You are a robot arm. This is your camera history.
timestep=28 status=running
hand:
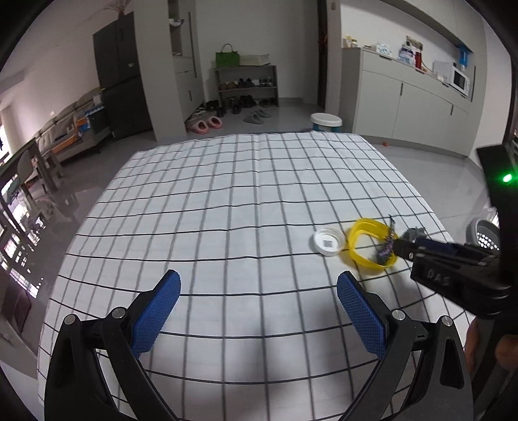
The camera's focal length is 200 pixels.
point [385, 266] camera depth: 19 cm
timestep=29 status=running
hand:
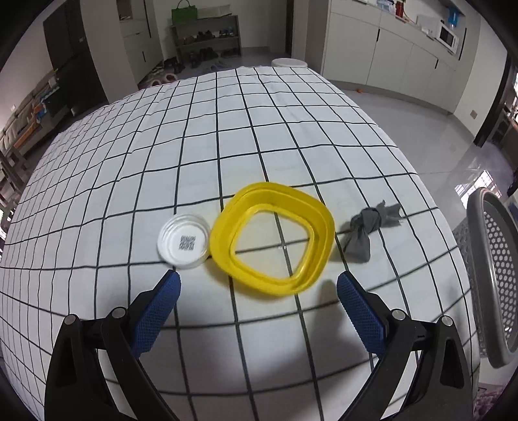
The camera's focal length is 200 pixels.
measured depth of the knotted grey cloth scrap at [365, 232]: 12 cm
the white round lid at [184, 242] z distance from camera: 13 cm
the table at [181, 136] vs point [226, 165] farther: The table at [181, 136]
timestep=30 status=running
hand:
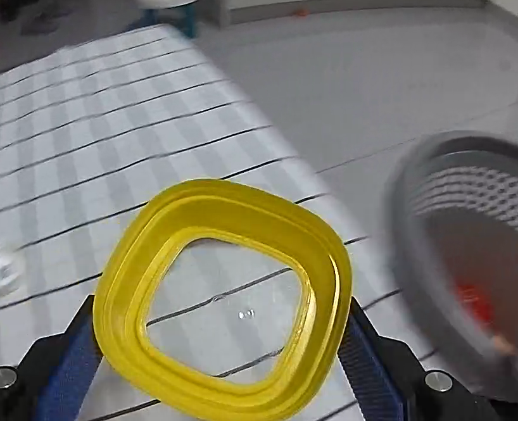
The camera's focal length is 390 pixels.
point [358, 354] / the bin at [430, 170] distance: 28 cm
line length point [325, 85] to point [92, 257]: 114 cm
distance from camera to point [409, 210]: 25 cm
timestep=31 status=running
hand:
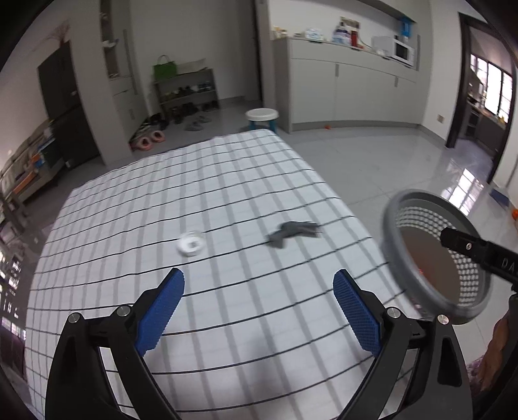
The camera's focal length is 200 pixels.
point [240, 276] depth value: 23 cm
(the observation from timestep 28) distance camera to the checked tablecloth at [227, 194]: 32 cm
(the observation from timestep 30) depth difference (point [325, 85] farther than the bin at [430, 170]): 91 cm
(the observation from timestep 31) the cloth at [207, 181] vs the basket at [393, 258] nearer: The basket
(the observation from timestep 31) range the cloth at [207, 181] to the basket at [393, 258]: 34 cm
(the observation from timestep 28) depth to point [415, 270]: 11 cm
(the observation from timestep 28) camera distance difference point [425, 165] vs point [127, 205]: 94 cm
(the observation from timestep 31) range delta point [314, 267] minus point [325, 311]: 4 cm
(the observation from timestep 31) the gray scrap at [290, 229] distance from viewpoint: 26 cm
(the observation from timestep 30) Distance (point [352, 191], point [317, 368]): 86 cm
